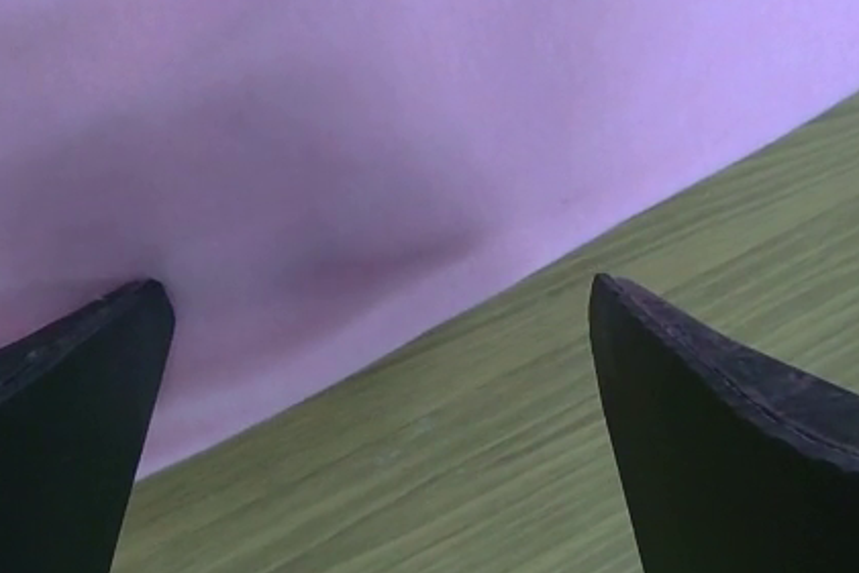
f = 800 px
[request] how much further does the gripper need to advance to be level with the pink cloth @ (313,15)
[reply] 3.2 centimeters
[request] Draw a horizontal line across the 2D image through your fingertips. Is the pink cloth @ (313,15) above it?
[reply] yes
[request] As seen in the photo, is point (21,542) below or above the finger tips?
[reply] below
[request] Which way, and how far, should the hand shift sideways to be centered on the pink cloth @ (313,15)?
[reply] 1.1 centimeters left
